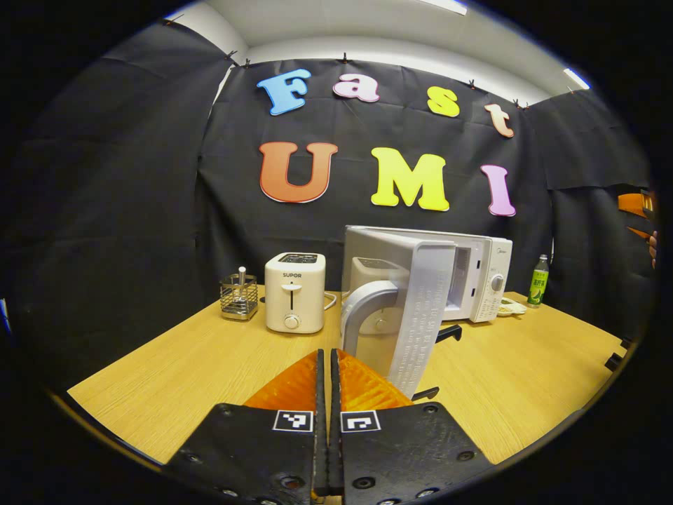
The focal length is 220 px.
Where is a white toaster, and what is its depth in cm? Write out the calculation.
Pixel: (296, 268)
Opposite edges: (265, 292), (323, 293)
Apparent size = √((323 - 265)² + (293 - 292)²) = 58 px
Actual size ≈ 11.3 cm
Depth = focal length · actual size / apparent size = 220 · 11.3 / 58 = 42.9 cm
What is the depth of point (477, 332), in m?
0.427
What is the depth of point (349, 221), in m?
0.833
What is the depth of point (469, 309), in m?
0.469
